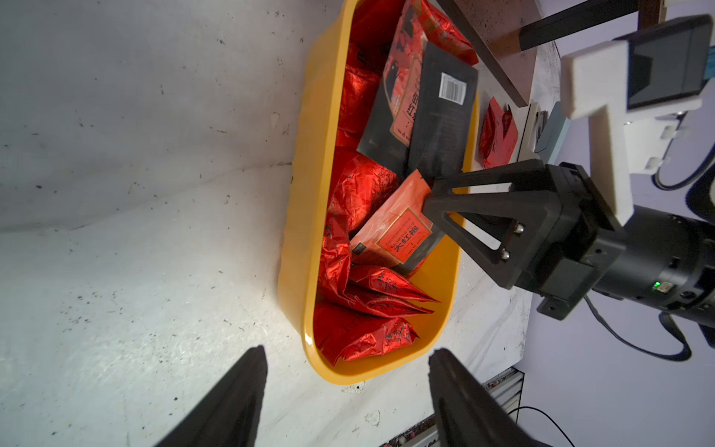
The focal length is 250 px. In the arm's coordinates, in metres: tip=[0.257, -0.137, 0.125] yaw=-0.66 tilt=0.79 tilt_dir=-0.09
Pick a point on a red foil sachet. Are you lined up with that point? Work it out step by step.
Red foil sachet: at (351, 334)
Spot straight below the gripper: (251, 287)
Gap right in the picture ≈ 0.046 m
Gap up in the picture ≈ -0.026 m
Picture right, in the arm's axes = (cos(yaw), sin(yaw)) = (cos(-0.66), sin(-0.66)) = (0.790, -0.613)
Picture up, in the arm's axes = (-sin(yaw), cos(yaw)) = (0.613, 0.790)
Move = gap right × picture right + gap up × picture up = 0.046 × (0.790, -0.613) + (-0.026) × (0.613, 0.790) = (0.020, -0.049) m
Target = tip + move = (0.257, -0.137) + (0.020, -0.049) = (0.277, -0.186) m
Distance to move = √(0.020² + (-0.049)²) = 0.053 m
Lined up (within 0.02 m)? 0.053 ≥ 0.02, so no
